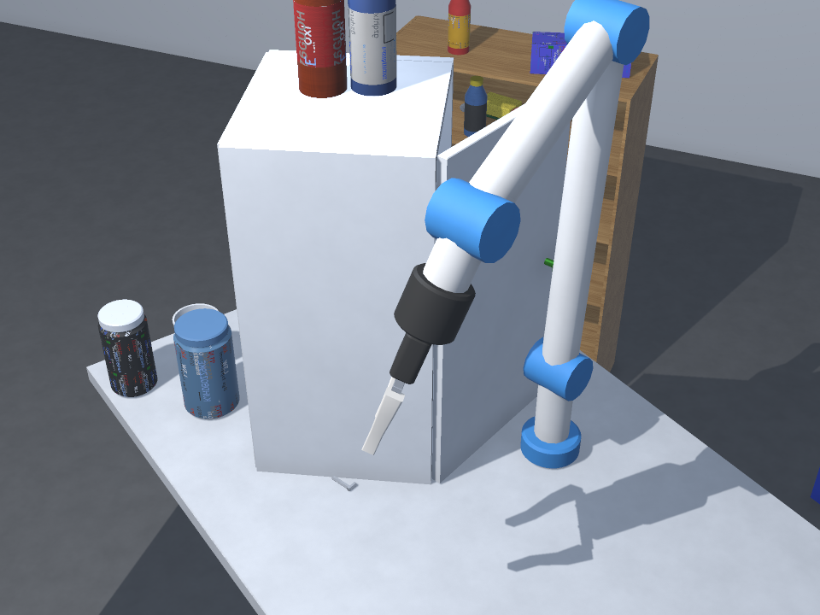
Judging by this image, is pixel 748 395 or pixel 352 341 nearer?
pixel 352 341

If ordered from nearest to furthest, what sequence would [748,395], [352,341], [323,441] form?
[352,341] < [323,441] < [748,395]

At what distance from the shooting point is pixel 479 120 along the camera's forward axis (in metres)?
2.498

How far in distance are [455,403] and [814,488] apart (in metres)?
1.469

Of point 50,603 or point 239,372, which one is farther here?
point 50,603

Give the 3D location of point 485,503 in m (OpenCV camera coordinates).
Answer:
(0.103, 0.266, 1.466)

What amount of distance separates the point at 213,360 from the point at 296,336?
22.2 cm

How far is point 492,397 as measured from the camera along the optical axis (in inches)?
59.76

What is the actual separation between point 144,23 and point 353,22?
367.7 cm

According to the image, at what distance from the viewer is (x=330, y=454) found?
1.481 metres

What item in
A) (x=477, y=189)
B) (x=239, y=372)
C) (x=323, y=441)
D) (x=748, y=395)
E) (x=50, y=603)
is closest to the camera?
(x=477, y=189)

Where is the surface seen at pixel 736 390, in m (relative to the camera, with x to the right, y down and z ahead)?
(0.878, 0.224, 2.901)

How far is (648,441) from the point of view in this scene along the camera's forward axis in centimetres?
156.4

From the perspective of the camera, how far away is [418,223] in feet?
4.085

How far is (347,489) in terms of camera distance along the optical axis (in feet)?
4.869

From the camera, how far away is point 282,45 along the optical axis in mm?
4447

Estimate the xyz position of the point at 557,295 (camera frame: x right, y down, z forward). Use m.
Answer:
(0.188, -0.016, 1.375)

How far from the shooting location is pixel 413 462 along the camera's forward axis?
1.473 meters

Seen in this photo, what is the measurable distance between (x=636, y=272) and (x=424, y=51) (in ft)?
3.942

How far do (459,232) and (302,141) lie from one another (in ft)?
0.912

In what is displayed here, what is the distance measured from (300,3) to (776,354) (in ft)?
7.123

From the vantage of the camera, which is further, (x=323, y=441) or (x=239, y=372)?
(x=239, y=372)

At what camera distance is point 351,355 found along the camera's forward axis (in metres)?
1.373
